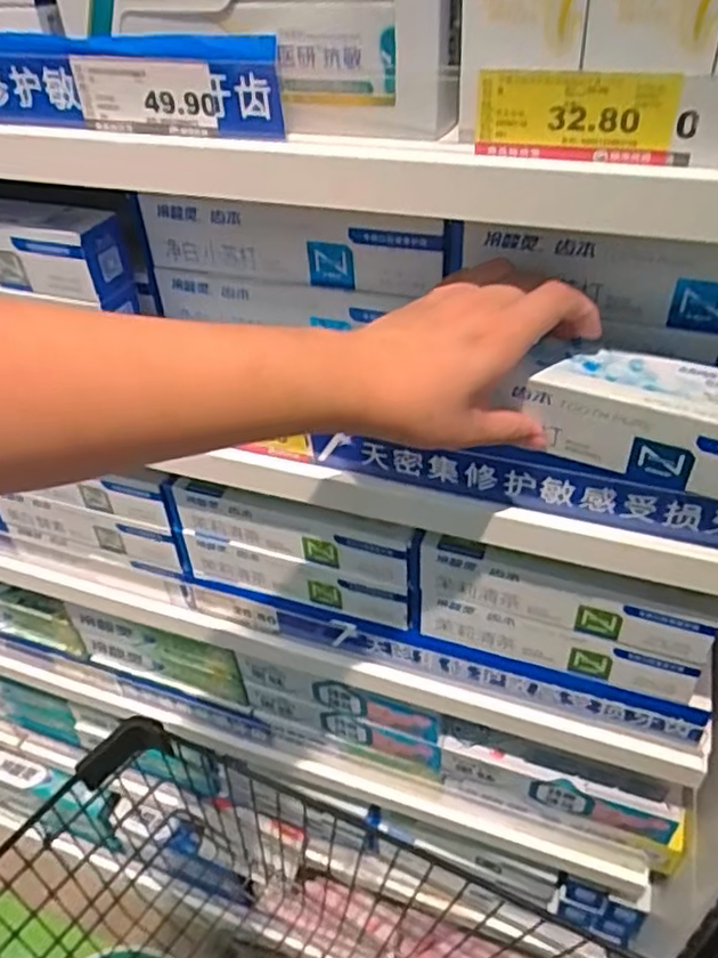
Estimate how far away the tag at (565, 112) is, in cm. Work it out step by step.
Edges: (477, 109), (676, 120)
Real span ≈ 9.3 cm
Apparent span = √((676 − 477)² + (120 − 109)²) = 199 px
Focal length ≈ 720 px
Distance from the camera = focal length × real span ÷ apparent span = 720 × 9.3 ÷ 199 = 33.6 cm
